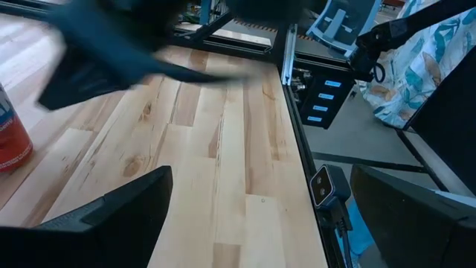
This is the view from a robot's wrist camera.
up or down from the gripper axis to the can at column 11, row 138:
down
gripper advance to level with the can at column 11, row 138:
16 centimeters
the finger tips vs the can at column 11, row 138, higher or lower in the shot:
lower
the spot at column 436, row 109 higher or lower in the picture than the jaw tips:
higher
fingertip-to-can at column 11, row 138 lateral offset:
27 centimeters left
